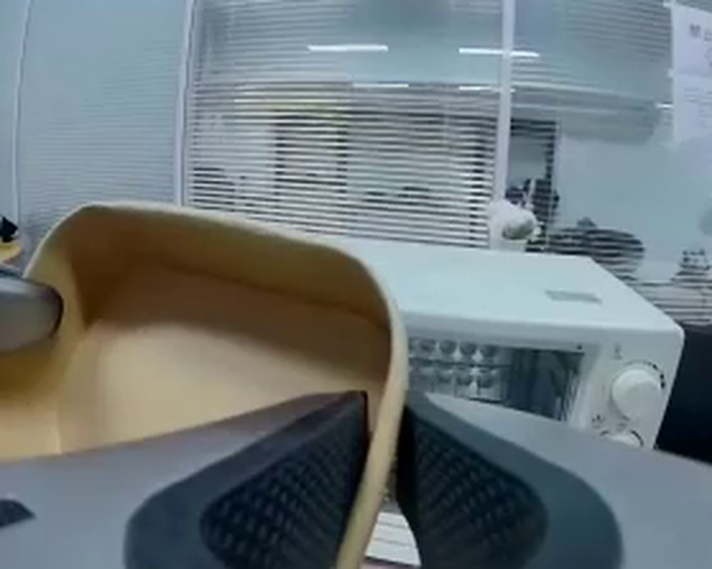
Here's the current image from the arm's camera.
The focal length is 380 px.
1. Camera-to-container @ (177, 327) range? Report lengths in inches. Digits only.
6.2
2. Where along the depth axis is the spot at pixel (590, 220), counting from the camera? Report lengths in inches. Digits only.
39.1
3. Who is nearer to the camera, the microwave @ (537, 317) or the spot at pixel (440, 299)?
microwave @ (537, 317)
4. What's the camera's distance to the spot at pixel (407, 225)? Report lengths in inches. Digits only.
44.4
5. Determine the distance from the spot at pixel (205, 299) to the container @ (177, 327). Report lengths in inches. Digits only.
0.7
